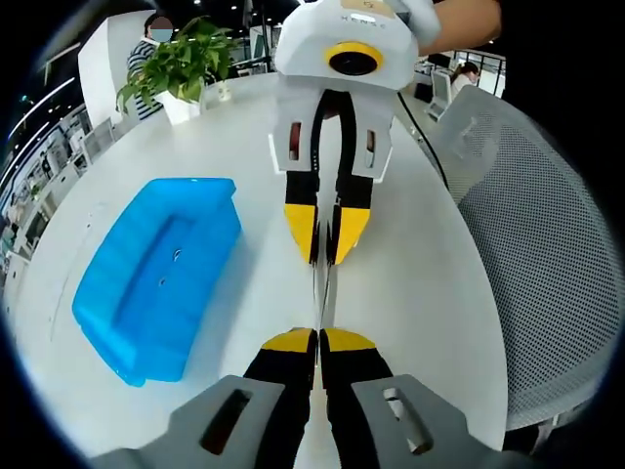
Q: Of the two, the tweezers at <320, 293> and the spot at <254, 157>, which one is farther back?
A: The spot at <254, 157>
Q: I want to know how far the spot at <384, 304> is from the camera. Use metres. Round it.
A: 0.14 m
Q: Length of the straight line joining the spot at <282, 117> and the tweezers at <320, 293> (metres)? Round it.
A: 0.13 m
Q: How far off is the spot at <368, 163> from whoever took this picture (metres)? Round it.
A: 0.13 m
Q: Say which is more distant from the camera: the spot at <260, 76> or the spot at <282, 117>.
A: The spot at <260, 76>
